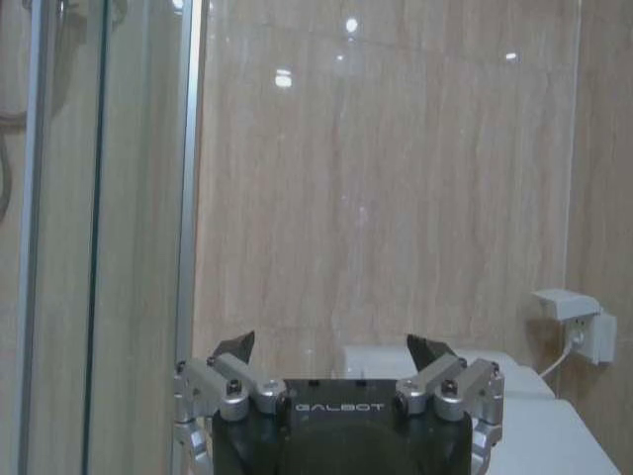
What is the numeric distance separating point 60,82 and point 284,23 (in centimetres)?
58.4

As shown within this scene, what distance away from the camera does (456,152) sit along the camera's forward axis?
2.928ft

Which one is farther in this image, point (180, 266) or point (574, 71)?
point (574, 71)

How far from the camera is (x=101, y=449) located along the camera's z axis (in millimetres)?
490

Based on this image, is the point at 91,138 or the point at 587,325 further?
the point at 587,325

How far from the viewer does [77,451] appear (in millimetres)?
421

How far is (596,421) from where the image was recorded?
849 mm

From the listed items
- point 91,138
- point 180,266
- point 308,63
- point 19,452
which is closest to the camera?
point 19,452

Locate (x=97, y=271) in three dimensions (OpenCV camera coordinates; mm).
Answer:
(-278, 29, 407)

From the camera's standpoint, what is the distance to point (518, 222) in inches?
35.30

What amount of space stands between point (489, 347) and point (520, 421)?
361 millimetres

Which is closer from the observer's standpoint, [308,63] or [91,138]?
[91,138]

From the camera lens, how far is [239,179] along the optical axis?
807 mm

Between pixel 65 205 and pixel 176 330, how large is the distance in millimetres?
390

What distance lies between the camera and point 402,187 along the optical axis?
87.0 cm

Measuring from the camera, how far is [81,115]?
399 mm

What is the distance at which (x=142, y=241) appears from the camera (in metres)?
0.60

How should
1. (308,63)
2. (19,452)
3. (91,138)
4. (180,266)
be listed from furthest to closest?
(308,63)
(180,266)
(91,138)
(19,452)

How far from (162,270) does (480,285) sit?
80.0 centimetres

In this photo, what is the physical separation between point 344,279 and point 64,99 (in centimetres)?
61.7

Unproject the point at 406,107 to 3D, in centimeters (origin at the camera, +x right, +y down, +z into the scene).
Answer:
(24.6, -27.6, 88.0)

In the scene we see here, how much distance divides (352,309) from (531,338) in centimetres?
50.4

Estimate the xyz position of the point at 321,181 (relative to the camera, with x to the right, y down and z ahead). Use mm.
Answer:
(12, -117, 839)
